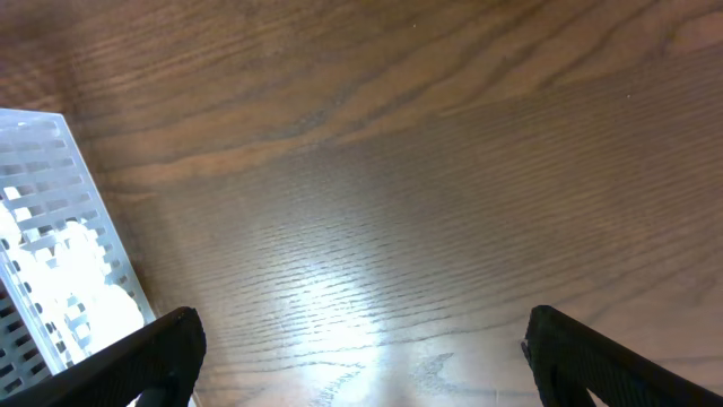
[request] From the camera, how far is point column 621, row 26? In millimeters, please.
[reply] around 226 mm
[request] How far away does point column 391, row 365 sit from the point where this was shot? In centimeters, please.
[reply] around 29.5 cm
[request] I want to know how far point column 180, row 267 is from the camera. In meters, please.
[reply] around 0.292 m
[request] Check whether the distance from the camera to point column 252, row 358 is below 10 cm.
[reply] no
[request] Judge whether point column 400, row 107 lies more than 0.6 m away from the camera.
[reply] no
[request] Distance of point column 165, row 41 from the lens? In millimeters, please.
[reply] around 253 mm
